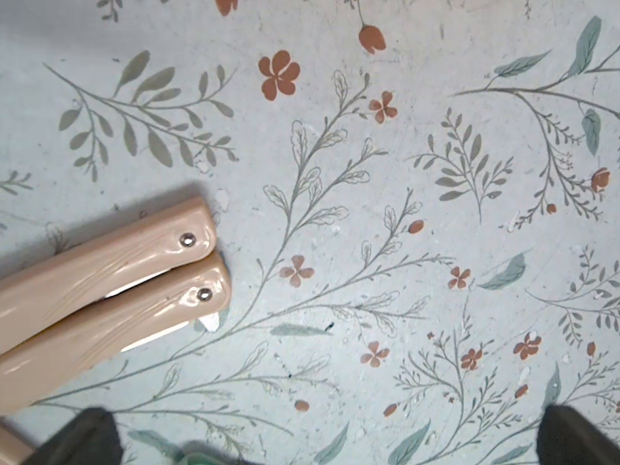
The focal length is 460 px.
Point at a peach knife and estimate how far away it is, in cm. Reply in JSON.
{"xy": [165, 240], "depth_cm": 17.3}
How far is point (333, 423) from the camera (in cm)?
23.0
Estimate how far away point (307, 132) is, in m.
0.182
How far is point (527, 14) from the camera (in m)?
0.191
